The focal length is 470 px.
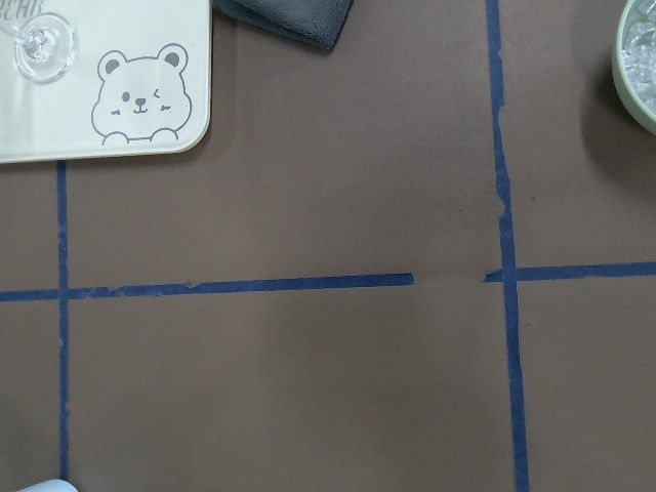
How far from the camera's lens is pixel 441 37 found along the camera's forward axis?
38.7cm

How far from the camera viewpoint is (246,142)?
0.417 metres

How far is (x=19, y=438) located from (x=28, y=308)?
0.403 feet

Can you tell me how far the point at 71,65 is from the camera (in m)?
0.457

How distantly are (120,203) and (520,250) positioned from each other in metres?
0.351

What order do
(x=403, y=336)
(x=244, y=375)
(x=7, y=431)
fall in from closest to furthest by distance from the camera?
(x=403, y=336), (x=244, y=375), (x=7, y=431)

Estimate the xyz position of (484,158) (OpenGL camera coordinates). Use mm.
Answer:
(122, 68, -374)

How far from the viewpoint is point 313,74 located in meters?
0.408

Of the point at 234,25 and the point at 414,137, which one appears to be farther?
the point at 234,25

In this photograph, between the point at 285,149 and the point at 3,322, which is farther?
the point at 3,322

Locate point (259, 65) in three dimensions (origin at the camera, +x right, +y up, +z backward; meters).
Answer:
(-0.061, 0.159, -0.419)

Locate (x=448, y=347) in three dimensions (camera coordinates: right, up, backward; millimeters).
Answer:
(93, -81, -371)

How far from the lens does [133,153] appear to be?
42.5 cm

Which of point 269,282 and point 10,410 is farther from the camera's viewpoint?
point 10,410

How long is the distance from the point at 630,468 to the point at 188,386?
351mm

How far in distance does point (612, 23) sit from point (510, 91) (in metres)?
0.089

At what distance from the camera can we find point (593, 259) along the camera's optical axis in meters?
0.353

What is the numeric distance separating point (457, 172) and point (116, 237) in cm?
30.9

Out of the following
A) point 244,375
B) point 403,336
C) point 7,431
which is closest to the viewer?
point 403,336

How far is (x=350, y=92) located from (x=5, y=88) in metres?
0.350

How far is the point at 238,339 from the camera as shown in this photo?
1.337ft

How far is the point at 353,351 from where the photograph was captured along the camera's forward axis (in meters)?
0.386

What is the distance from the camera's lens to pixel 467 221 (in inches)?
14.72
